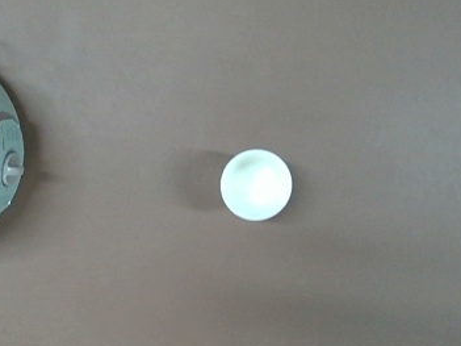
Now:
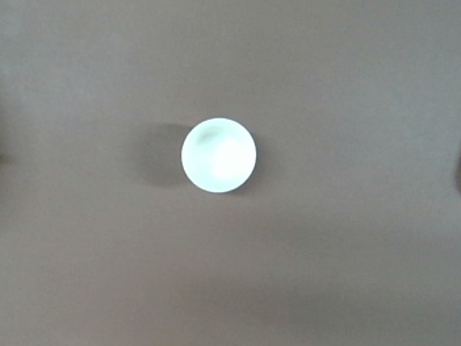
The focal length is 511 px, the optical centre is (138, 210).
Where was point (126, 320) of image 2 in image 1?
[160, 335]
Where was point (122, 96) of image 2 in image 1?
[166, 123]
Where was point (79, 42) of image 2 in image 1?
[127, 71]
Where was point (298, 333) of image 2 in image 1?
out of view
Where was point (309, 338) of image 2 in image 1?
out of view
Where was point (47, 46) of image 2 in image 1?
[97, 74]
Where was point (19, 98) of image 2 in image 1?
[68, 121]
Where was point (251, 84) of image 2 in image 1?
[290, 116]
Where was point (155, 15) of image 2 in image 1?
[200, 47]
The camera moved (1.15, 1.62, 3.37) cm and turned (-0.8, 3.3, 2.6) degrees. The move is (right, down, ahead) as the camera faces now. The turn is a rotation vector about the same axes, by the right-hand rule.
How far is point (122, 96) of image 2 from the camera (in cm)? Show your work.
In image 1: (166, 123)
Lens distortion: small
Corrected for the turn = (166, 123) rotated by (0.8, -3.3, -2.6) degrees = (132, 115)
Disparity in y = 115 - 96 = 19 px
Pixels from centre = 115 - 210 = -95 px
Depth = (focal length · move down - pixels from centre · move ahead) / disparity = (511 · 1.62 - (-95) · 3.37) / 19 = (827.82 - (-320.15)) / 19 = 1147.97 / 19 = 60.4 cm
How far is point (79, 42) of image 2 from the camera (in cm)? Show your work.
In image 1: (127, 71)
Lens distortion: small
Corrected for the turn = (127, 71) rotated by (0.8, -3.3, -2.6) degrees = (91, 64)
Disparity in y = 64 - 42 = 22 px
Pixels from centre = 64 - 210 = -146 px
Depth = (focal length · move down - pixels from centre · move ahead) / disparity = (511 · 1.62 - (-146) · 3.37) / 22 = (827.82 - (-492.02)) / 22 = 1319.84 / 22 = 60.0 cm
